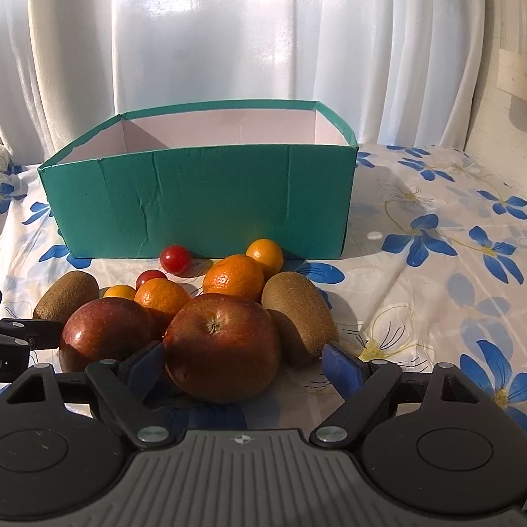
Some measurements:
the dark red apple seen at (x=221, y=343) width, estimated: 6cm
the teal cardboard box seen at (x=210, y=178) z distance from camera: 22cm
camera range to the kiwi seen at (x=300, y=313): 18cm
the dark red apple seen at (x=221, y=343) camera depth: 15cm
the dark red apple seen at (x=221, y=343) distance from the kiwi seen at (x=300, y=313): 6cm
